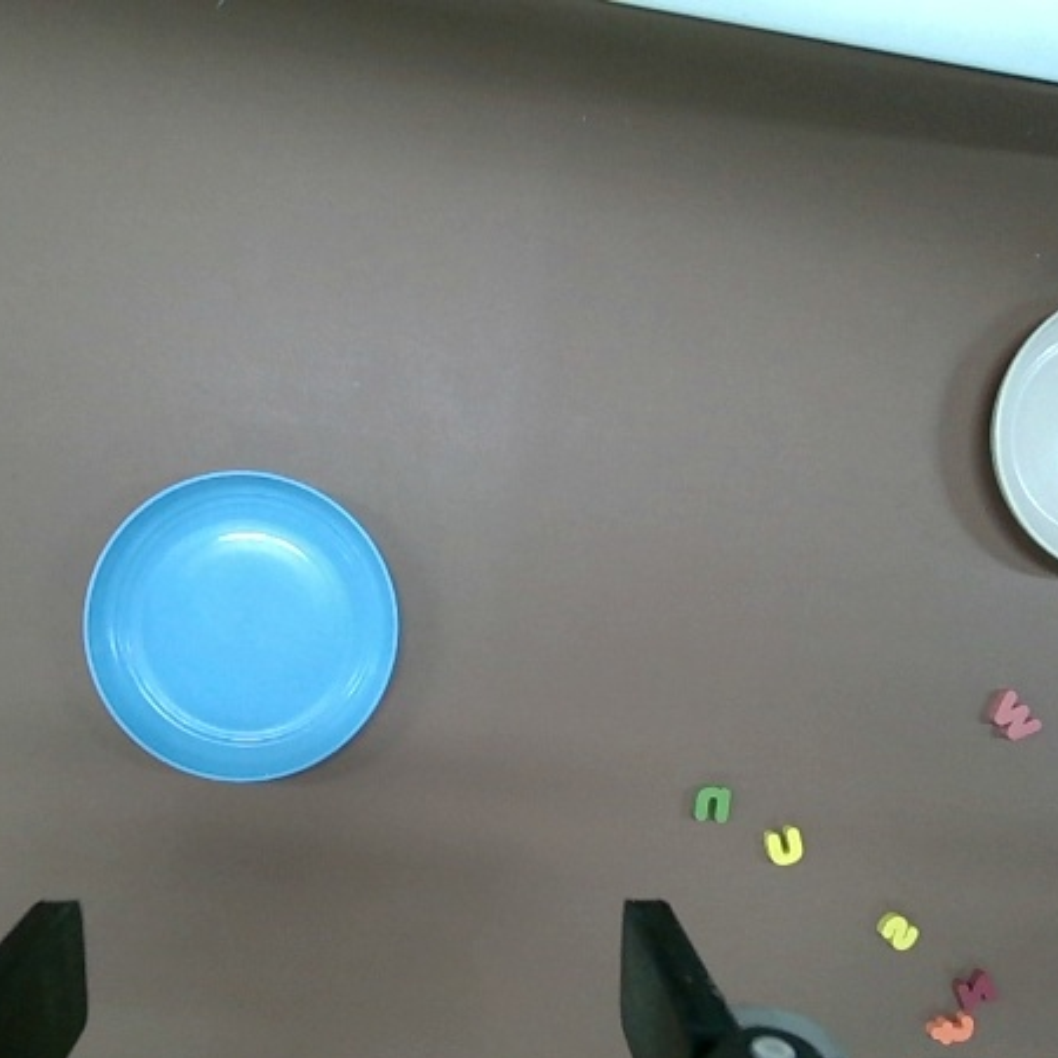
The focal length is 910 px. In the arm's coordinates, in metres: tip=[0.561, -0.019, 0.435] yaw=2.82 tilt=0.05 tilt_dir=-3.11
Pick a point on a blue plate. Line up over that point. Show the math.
Blue plate: at (243, 598)
Where the gripper would land: (368, 624)
Offset right in the image ≈ -0.081 m
Offset up in the image ≈ 0.018 m
Image right, in the arm's axes = (cos(yaw), sin(yaw)) = (cos(2.82), sin(2.82)) = (-0.949, 0.316)
Image up, in the arm's axes = (-sin(yaw), cos(yaw)) = (-0.316, -0.949)
Move = offset right · image right + offset up · image up = -0.081 · (-0.949, 0.316) + 0.018 · (-0.316, -0.949) = (0.071, -0.043) m
New position = tip + move = (0.561, -0.019) + (0.071, -0.043) = (0.632, -0.062) m
Length of the move = √(0.071² + (-0.043)²) = 0.083 m
Lined up to begin with (within 0.02 m)? 0.083 ≥ 0.02, so no
